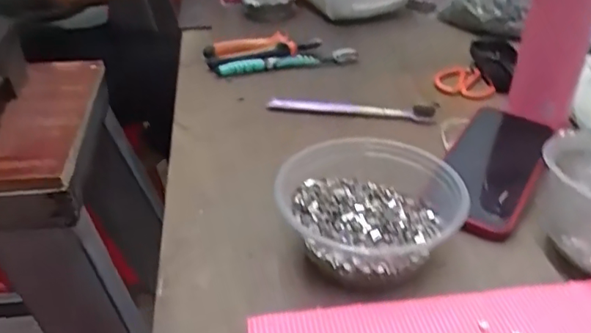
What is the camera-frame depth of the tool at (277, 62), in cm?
73.7
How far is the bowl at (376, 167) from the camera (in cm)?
43.9
